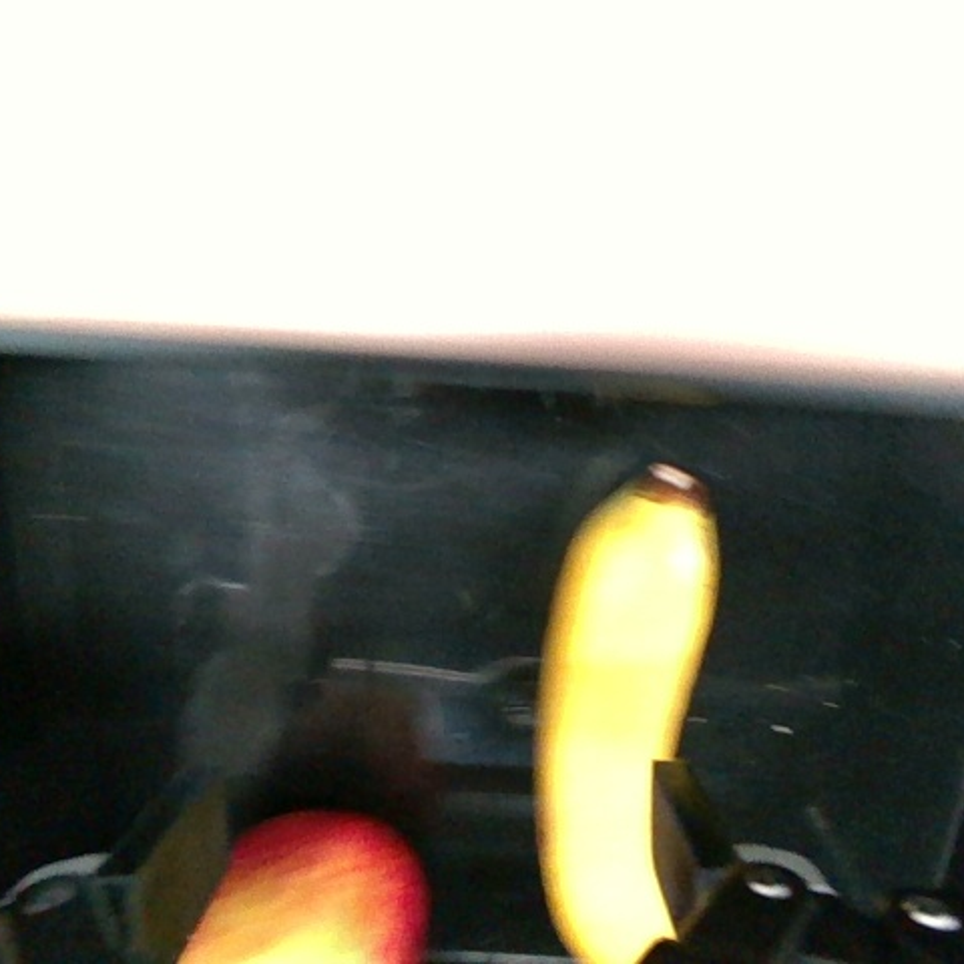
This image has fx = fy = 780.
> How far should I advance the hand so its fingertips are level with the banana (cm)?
4 cm
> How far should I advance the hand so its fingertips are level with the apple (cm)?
5 cm
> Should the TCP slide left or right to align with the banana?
right
